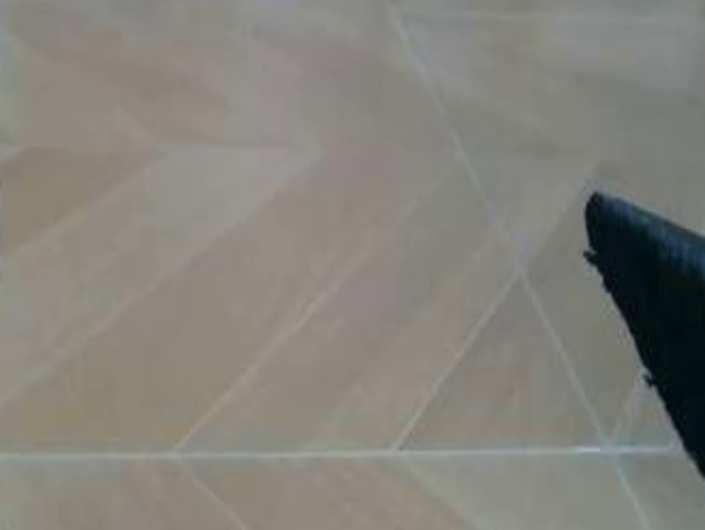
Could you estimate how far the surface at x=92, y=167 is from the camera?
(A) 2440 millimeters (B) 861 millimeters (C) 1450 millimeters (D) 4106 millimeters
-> (B)
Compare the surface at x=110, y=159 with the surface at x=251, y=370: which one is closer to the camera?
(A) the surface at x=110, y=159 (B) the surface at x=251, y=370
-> (B)
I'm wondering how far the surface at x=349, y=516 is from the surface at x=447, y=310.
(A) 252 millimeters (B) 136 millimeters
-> (A)
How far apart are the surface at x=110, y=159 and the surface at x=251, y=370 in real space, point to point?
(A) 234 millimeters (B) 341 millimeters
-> (B)
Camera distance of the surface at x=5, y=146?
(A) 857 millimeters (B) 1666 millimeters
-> (A)
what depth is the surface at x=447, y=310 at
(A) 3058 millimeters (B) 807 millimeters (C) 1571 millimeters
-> (B)
